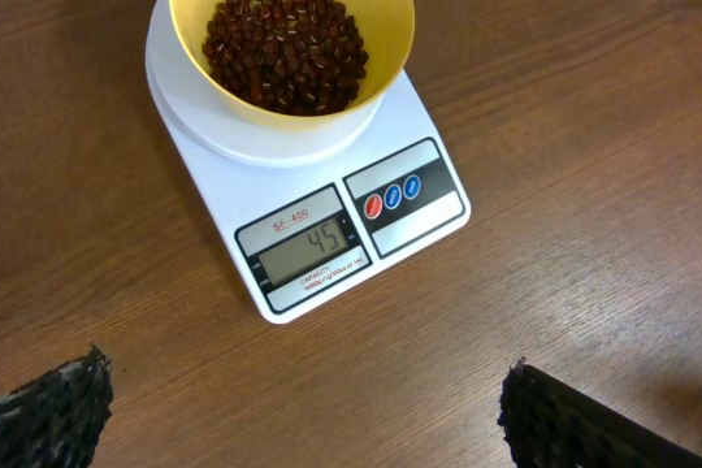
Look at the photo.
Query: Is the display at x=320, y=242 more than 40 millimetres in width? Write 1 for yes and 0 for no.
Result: 0
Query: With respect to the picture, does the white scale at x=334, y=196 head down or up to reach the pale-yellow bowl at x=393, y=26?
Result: up
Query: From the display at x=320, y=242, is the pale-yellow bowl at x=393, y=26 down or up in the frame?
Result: up
